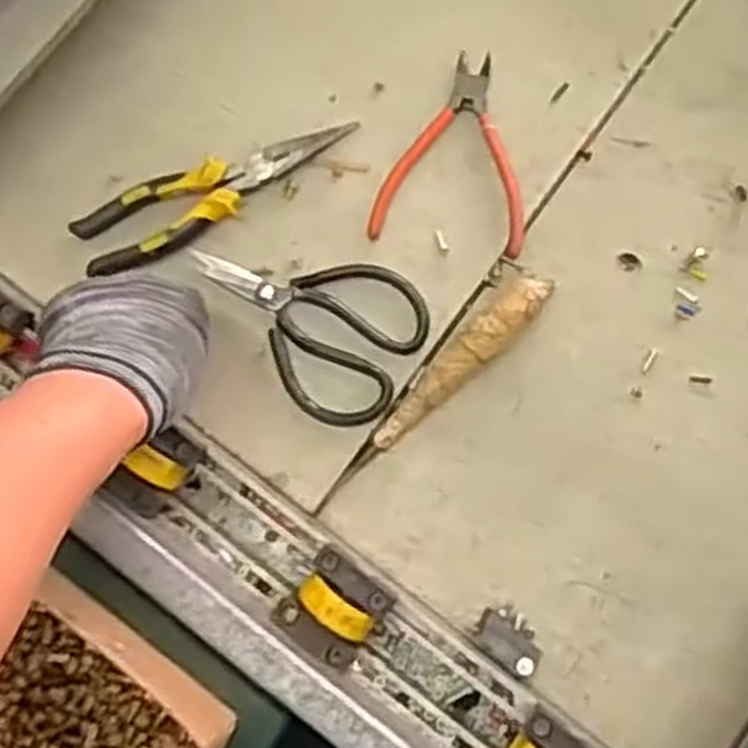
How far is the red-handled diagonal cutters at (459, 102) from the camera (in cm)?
66.6
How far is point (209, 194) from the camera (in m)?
0.651
